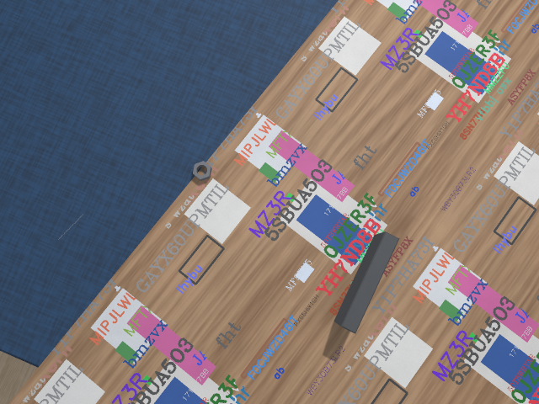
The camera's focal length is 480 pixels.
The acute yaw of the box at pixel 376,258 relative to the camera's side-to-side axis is 63°.
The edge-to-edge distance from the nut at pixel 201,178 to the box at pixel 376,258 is 13.3 centimetres.
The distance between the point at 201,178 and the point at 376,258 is 14.2 centimetres.
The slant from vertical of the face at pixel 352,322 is 90°.
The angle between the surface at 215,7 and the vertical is 90°.
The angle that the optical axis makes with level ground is 82°.
